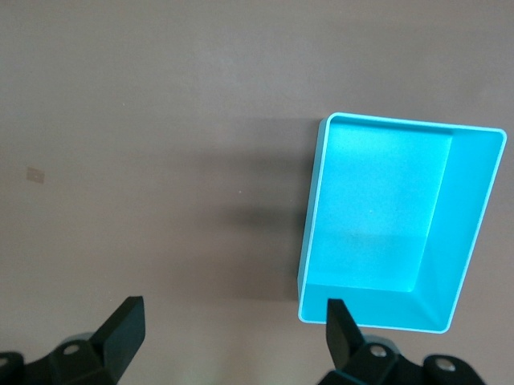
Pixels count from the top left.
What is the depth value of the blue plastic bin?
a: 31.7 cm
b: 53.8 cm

b

